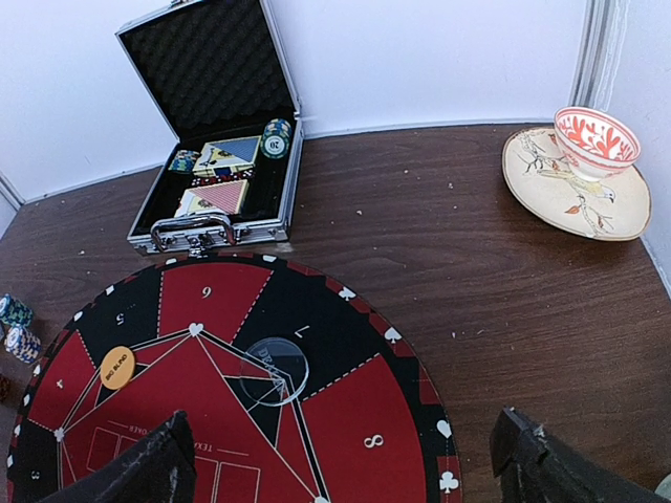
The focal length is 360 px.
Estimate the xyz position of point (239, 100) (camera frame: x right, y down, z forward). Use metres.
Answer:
(-0.143, -0.211, 0.461)

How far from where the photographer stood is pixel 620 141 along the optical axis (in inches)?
13.22

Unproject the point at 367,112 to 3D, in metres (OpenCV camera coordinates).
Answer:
(0.039, -0.199, 0.494)

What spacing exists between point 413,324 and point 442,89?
344 millimetres

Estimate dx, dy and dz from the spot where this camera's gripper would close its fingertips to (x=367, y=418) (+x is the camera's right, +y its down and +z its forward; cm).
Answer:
(1.9, 7.6, 16.1)

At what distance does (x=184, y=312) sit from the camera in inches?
13.42

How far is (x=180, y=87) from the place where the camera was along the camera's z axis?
1.416ft

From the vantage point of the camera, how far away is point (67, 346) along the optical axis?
1.089ft

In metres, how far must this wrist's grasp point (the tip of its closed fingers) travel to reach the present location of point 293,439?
0.188

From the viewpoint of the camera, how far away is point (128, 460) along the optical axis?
6.2cm

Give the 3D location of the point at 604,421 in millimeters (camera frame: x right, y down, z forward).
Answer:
(214, 141, 210)

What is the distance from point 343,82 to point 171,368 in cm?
41.4

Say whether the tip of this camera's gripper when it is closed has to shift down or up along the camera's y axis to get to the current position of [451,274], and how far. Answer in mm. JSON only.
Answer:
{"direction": "up", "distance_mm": 31}

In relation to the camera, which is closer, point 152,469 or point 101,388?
point 152,469

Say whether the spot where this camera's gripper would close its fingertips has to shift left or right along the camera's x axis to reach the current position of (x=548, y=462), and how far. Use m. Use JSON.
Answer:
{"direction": "right", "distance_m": 0.046}

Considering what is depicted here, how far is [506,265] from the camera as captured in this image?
1.051 feet

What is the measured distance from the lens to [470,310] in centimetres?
29.9

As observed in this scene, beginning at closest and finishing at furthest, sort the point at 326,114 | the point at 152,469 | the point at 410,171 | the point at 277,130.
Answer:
the point at 152,469 < the point at 410,171 < the point at 277,130 < the point at 326,114

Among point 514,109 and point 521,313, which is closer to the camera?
point 521,313

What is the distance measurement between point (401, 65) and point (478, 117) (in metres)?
0.146

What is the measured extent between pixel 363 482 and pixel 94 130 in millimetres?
659

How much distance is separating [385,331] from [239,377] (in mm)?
133

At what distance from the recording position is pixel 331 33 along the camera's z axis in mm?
405

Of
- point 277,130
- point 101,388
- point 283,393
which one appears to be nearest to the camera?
point 283,393

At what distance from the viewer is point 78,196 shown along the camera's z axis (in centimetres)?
54.2

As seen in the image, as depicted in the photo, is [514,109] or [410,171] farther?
[514,109]

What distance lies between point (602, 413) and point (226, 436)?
0.312m
